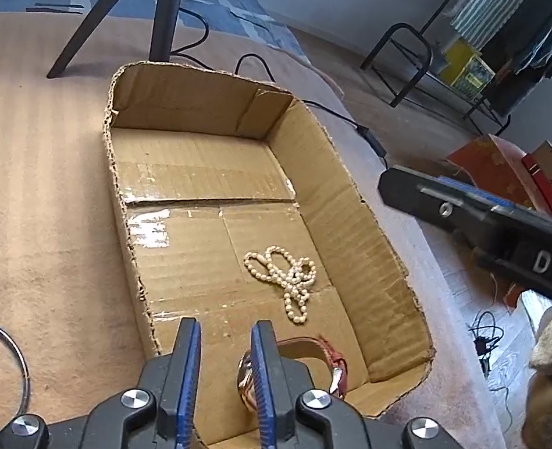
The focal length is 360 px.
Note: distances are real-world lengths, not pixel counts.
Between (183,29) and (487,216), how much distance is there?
45.0cm

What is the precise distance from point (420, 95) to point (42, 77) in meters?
2.388

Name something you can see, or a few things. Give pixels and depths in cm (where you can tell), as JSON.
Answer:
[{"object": "red-strapped watch", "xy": [333, 367]}, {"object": "open cardboard box", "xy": [187, 105], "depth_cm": 27.6}, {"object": "pearl necklace", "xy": [283, 274]}]

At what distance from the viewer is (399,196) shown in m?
0.150

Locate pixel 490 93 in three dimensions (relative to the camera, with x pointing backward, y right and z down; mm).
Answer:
(-2015, 1488, -887)

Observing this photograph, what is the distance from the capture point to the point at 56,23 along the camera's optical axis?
307 millimetres

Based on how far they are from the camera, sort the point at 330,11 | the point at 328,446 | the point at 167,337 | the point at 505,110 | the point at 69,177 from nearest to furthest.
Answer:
the point at 328,446 → the point at 167,337 → the point at 69,177 → the point at 330,11 → the point at 505,110

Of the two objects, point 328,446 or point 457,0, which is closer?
point 328,446

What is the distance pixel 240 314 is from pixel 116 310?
0.254 ft

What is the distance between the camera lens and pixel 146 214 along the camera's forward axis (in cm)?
22.8

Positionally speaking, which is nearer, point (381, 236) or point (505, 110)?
point (381, 236)

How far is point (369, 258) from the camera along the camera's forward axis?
0.260 metres

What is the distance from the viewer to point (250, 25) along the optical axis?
0.575 metres

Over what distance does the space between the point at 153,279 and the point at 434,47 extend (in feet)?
6.595

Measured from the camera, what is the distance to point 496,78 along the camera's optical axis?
1.915 m

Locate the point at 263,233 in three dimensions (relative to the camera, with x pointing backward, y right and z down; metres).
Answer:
(-0.273, -0.009, 0.007)

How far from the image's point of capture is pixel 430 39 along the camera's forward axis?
175.8 centimetres

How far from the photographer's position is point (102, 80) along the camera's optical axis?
29.2 centimetres
